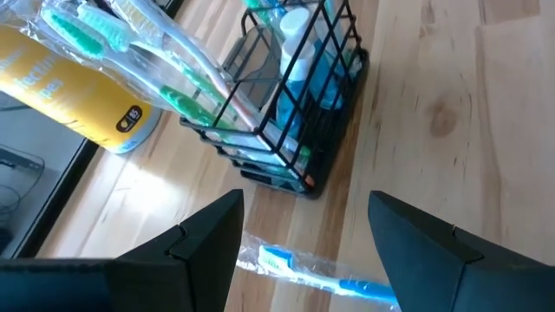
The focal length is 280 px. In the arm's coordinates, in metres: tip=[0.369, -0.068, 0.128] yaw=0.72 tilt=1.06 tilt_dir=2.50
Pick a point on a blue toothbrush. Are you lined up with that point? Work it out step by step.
Blue toothbrush: at (319, 279)
Spot straight below the gripper: (352, 279)
Offset right in the image ~ -0.023 m
Offset up in the image ~ 0.003 m
Image right, in the arm's axes = (cos(yaw), sin(yaw)) = (cos(0.72), sin(0.72)) = (0.752, 0.659)
Image up, in the arm's axes = (-sin(yaw), cos(yaw)) = (-0.659, 0.752)
Move = offset right * image right + offset up * image up = -0.023 * (0.752, 0.659) + 0.003 * (-0.659, 0.752) = (-0.019, -0.013) m
New position = tip + move = (0.369, -0.068) + (-0.019, -0.013) = (0.350, -0.081) m
Length of the move = sqrt((-0.019)**2 + (-0.013)**2) = 0.023 m
Lined up (within 0.02 m)? 0.023 >= 0.02, so no
